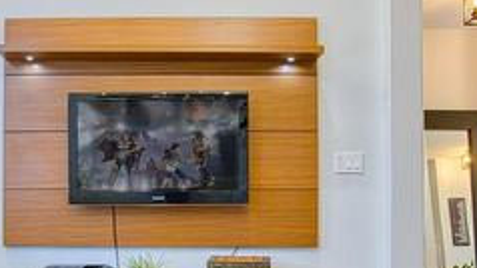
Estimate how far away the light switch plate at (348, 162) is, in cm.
312.9
